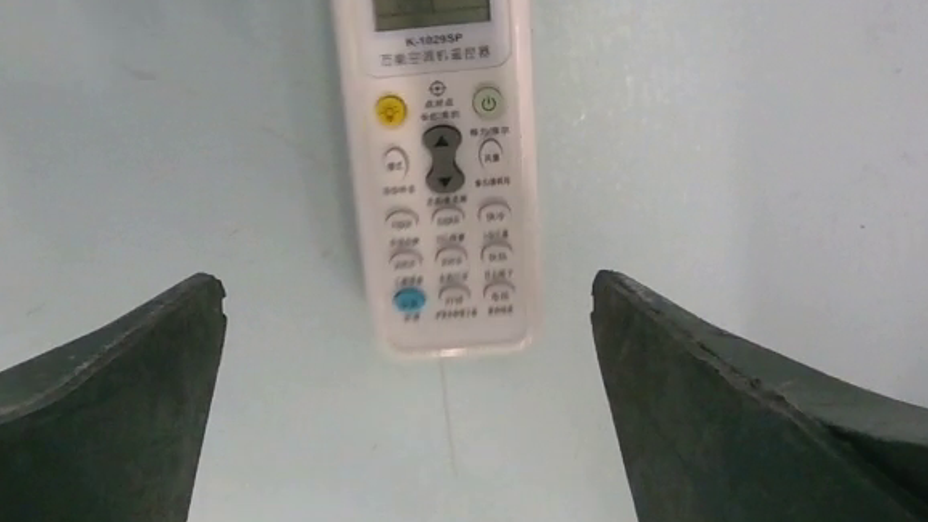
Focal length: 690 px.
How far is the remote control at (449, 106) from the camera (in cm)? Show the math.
Real size ≈ 4.9 cm
Edge pixels: (345, 117), (532, 98)
Apparent size = √((532 - 345)² + (117 - 98)²) = 188 px
Depth = focal length × real size / apparent size = 690 × 4.9 / 188 = 18.0 cm
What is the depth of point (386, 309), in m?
0.195
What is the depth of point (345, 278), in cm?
21.2
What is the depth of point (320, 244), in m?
0.209
